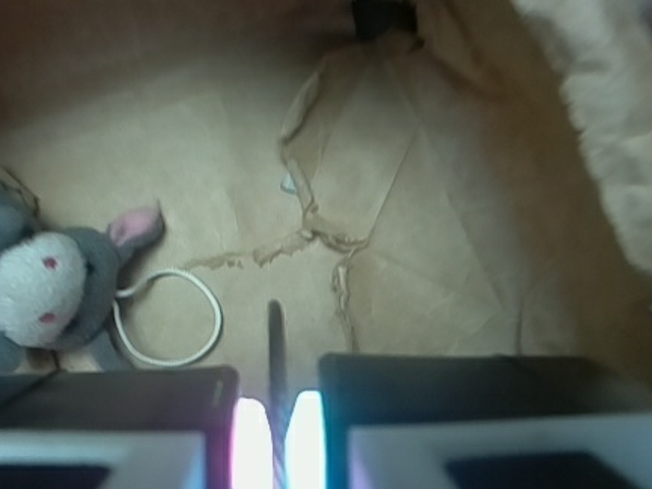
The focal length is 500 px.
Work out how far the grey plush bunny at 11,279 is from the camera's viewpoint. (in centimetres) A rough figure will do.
approximately 12 cm
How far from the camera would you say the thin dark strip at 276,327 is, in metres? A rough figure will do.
approximately 0.18 m
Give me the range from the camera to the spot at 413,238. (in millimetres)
approximately 191 mm
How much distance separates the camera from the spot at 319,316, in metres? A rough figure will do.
approximately 0.18 m
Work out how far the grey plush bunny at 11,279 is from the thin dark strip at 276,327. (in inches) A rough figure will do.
approximately 4 in
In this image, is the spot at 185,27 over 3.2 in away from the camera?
yep
